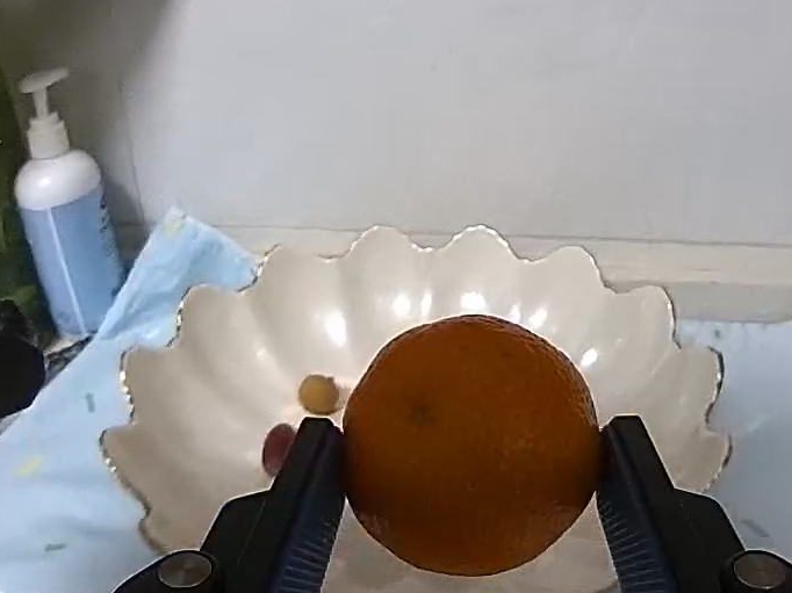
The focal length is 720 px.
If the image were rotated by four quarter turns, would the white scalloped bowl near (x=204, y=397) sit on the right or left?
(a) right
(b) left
b
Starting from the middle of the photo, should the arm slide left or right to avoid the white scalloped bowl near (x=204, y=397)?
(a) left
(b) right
b
